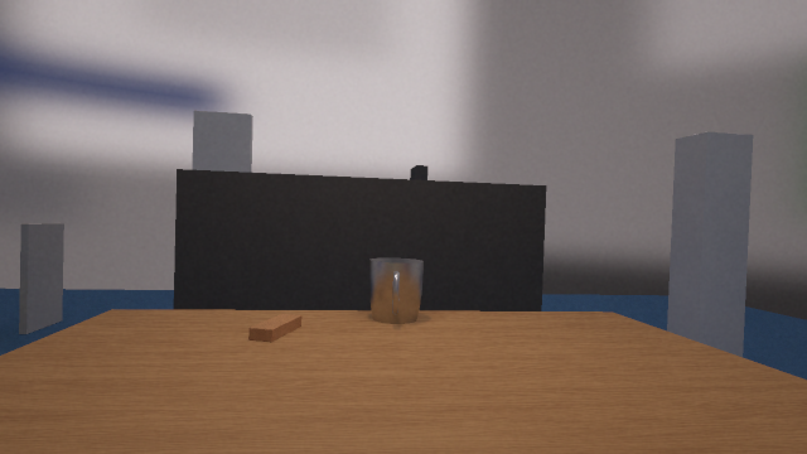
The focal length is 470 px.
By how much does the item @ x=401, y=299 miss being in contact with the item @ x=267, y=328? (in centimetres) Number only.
12

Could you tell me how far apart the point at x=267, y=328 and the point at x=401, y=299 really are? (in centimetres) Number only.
22

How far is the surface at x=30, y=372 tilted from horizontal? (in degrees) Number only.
0

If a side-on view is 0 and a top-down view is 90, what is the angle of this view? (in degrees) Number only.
1

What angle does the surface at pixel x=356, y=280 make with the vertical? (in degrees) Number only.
0

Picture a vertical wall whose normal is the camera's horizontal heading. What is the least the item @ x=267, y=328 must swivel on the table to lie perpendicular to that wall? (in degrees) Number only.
11

